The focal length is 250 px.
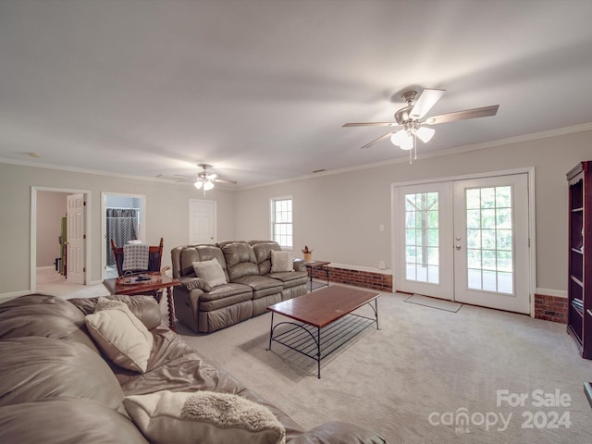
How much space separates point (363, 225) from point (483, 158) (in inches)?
85.5

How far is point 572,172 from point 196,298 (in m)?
4.46

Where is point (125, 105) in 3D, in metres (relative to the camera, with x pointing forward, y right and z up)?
(2.46, -1.69, 1.15)

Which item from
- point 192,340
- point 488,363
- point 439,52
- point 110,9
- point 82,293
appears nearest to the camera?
point 110,9

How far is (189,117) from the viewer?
8.93 ft

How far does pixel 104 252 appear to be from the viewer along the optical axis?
538 centimetres

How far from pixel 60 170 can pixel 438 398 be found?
6.90 meters

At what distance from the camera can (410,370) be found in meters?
2.23

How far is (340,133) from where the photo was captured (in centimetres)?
324

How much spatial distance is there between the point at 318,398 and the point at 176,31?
271cm

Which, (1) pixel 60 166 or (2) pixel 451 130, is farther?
(1) pixel 60 166

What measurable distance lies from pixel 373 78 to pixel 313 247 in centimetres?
425

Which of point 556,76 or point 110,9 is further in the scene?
point 556,76

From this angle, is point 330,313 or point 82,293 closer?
point 330,313

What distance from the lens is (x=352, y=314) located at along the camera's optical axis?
354 centimetres

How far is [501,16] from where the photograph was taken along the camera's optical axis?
1.44 m

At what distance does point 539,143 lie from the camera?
3303mm

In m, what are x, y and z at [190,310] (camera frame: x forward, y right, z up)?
(3.03, -1.30, -1.08)

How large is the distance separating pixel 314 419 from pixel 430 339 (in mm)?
1788

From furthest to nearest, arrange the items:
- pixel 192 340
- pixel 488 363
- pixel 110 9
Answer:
pixel 192 340, pixel 488 363, pixel 110 9

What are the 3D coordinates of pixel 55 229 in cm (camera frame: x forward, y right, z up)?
(720, -698, -23)

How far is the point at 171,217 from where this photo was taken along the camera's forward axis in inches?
254

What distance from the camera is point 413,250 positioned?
175 inches
